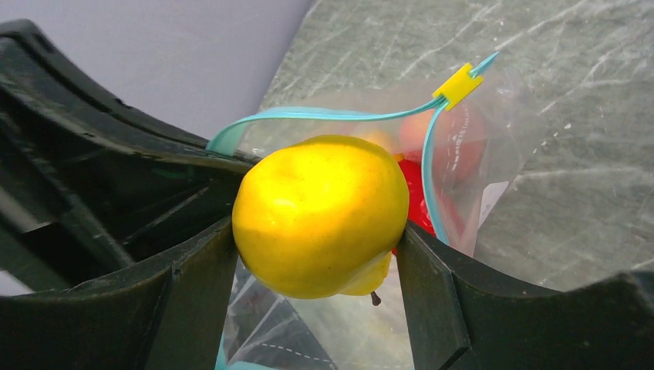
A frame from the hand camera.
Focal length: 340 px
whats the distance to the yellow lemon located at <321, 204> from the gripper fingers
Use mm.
39 mm.
